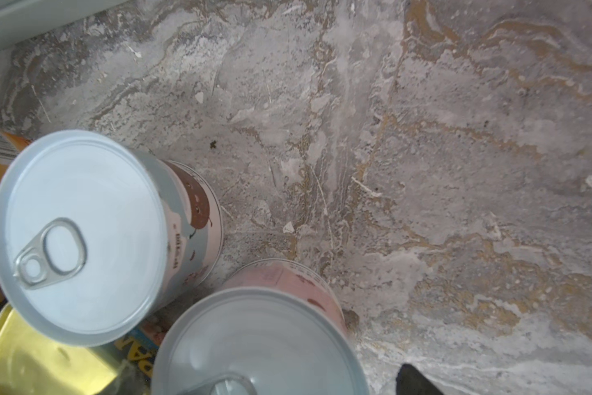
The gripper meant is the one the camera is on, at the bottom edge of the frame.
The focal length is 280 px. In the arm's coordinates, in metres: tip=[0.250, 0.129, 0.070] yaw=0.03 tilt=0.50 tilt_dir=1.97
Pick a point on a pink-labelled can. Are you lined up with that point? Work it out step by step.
Pink-labelled can: pixel (260, 382)
Where the gripper would land: (265, 378)
Offset right in the image ~ -0.002 m
Offset up in the image ~ -0.001 m
Image right, in the arm's axes = (cos(yaw), sin(yaw)) = (cos(0.03), sin(0.03)) = (1.000, 0.030)
Image up, in the arm's axes = (-sin(yaw), cos(yaw)) = (-0.030, 1.000)
Move = offset right * image right + offset up * image up = -0.002 * (1.000, 0.030) + (-0.001) * (-0.030, 1.000) = (-0.002, -0.001) m
Goal = tip + move = (0.250, 0.129) + (-0.002, -0.001) = (0.248, 0.128) m
Length of the move = sqrt((-0.002)**2 + (-0.001)**2) = 0.002 m
Lined up (within 0.02 m)? 0.002 < 0.02, so yes
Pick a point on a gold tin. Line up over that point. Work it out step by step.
Gold tin: pixel (34, 366)
Where the gripper would land: (265, 378)
Offset right in the image ~ -0.107 m
Offset up in the image ~ -0.010 m (measured parallel to the ground, though from here the point appears above the landing spot)
Image right, in the arm's axes = (cos(yaw), sin(yaw)) = (cos(0.03), sin(0.03)) = (1.000, 0.030)
Image up, in the arm's axes = (-sin(yaw), cos(yaw)) = (-0.030, 1.000)
Move = offset right * image right + offset up * image up = -0.107 * (1.000, 0.030) + (-0.010) * (-0.030, 1.000) = (-0.107, -0.013) m
Goal = tip + move = (0.250, 0.129) + (-0.107, -0.013) = (0.143, 0.116) m
Length of the move = sqrt((-0.107)**2 + (-0.013)**2) = 0.108 m
Lined up to begin with (within 0.02 m)? 0.108 >= 0.02, so no
